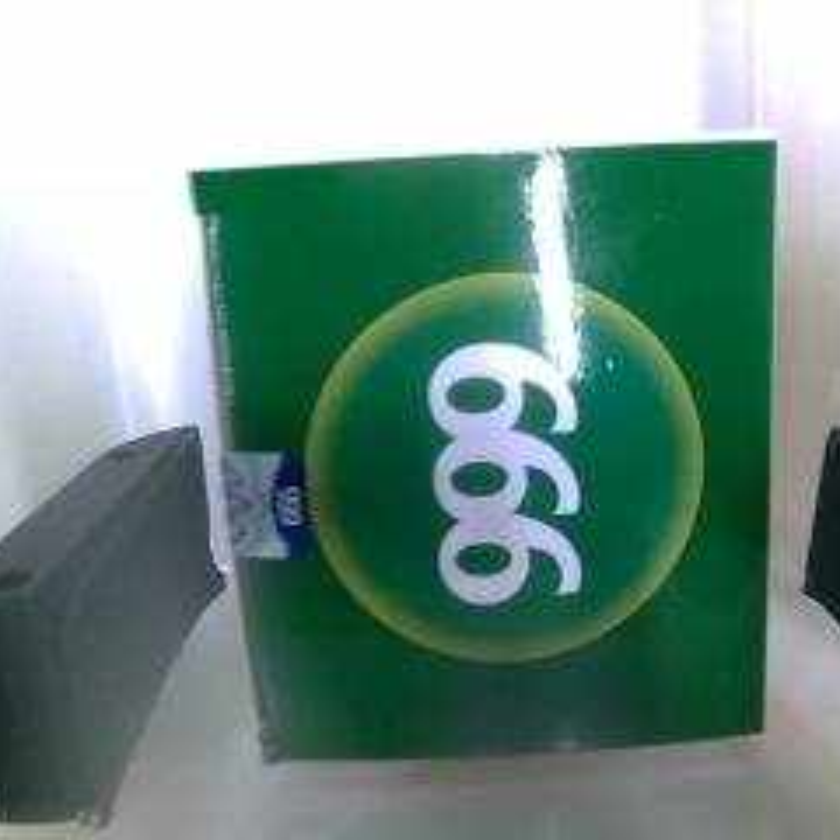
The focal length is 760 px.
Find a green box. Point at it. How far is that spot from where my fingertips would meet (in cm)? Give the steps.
Where the fingertips would meet: pixel (503, 463), depth ~ 11.2 cm
Green box: pixel (498, 309), depth ~ 10.0 cm
Forward = object depth - fingertip depth = 10.0 - 11.2 = -1.2 cm
Right of the fingertips ~ -0.2 cm
Down from the fingertips ~ -2.1 cm
Straight-line distance = sqrt(forward**2 + right**2 + down**2) = sqrt((-1.2)**2 + (-0.2)**2 + (-2.1)**2) = 2.4 cm
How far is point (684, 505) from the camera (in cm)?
10.2
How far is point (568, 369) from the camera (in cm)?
10.2
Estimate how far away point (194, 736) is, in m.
0.206
